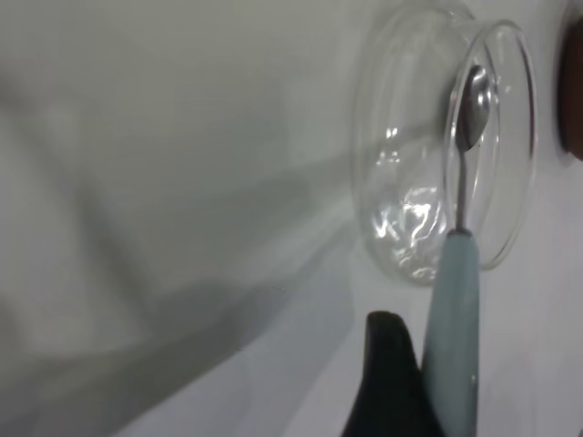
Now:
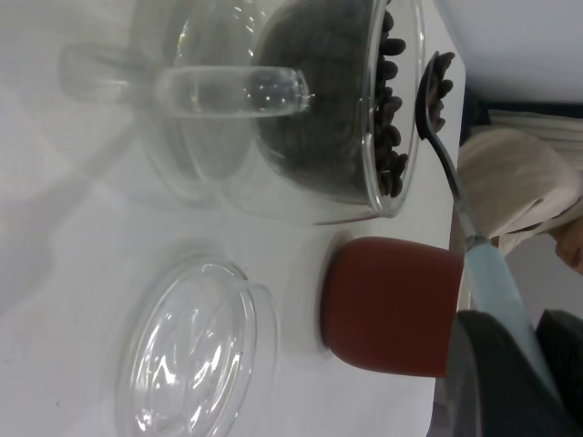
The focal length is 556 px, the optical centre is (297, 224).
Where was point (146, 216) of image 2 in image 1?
out of view
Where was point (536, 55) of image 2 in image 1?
out of view
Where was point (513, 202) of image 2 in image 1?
out of view
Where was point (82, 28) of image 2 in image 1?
out of view
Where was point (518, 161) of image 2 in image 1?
out of view
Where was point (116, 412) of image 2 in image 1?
[358, 191]
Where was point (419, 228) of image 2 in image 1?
out of view
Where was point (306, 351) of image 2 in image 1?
[544, 154]
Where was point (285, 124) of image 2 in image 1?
out of view
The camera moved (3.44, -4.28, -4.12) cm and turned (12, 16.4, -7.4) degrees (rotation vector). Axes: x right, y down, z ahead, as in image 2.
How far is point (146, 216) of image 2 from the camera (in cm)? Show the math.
Match in image 1: out of view, so can't triangulate
Depth ≈ 20.0 cm
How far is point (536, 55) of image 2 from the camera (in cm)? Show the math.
Match in image 1: out of view, so can't triangulate
Depth ≈ 83.2 cm
